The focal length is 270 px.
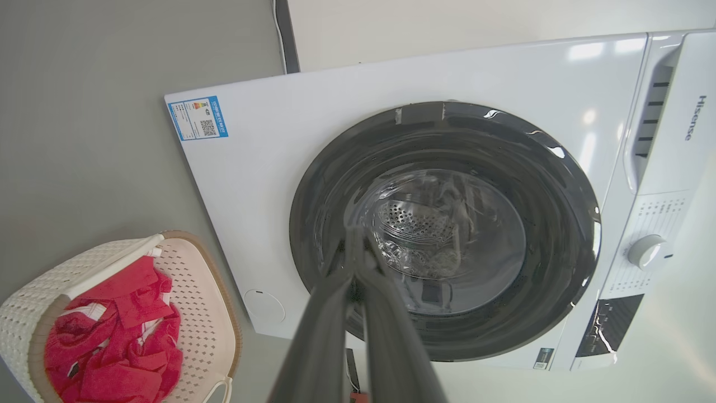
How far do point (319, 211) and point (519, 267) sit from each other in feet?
1.125

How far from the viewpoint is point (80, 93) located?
1.171ft

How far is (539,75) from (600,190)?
189 mm

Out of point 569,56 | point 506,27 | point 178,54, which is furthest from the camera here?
point 506,27

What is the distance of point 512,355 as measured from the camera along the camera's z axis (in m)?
0.517

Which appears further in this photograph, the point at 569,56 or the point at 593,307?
the point at 593,307

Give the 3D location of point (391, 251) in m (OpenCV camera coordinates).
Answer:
(0.066, 0.071, 0.527)

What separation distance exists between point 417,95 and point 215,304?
1.545 ft

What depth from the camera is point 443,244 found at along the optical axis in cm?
49.2

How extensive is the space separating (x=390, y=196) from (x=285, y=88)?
241 millimetres

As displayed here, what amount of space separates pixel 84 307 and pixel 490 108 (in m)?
0.581

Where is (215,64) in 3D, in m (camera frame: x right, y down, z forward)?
(-0.324, -0.343, 0.611)

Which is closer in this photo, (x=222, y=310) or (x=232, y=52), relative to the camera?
(x=222, y=310)

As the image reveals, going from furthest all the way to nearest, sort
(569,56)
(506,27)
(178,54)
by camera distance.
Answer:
(506,27), (178,54), (569,56)

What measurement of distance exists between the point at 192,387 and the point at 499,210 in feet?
1.890

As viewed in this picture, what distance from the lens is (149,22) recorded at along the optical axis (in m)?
0.455

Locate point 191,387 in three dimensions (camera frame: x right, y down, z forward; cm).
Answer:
(-27.5, 28.8, 43.9)

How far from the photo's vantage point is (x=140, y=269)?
0.395 metres

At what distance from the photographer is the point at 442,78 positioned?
0.365 meters

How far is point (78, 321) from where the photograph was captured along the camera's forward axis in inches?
12.87

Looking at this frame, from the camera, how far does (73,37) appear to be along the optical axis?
1.130 feet

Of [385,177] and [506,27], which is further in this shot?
[506,27]

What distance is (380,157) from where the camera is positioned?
0.415m
